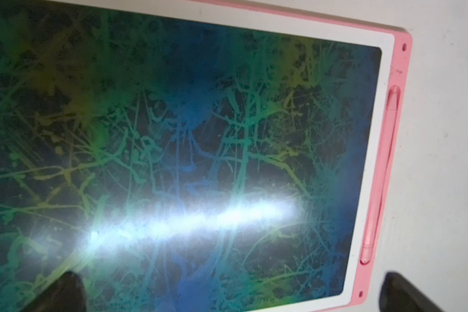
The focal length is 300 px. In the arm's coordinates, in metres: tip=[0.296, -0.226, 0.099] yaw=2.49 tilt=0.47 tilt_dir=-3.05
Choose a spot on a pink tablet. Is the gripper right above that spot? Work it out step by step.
Pink tablet: pixel (147, 153)
Going straight down, the gripper lands at: (181, 188)
Gap right in the image ≈ -0.017 m
Gap up in the image ≈ 0.021 m
Image right, in the arm's axes = (cos(yaw), sin(yaw)) = (cos(2.49), sin(2.49)) = (-0.795, 0.606)
Image up, in the arm's axes = (-sin(yaw), cos(yaw)) = (-0.606, -0.795)
Move = gap right * image right + gap up * image up = -0.017 * (-0.795, 0.606) + 0.021 * (-0.606, -0.795) = (0.001, -0.027) m
New position = tip + move = (0.296, -0.226) + (0.001, -0.027) = (0.297, -0.253) m
Distance to move = sqrt(0.001^2 + (-0.027)^2) = 0.027 m
Lined up (within 0.02 m)? 0.027 >= 0.02, so no
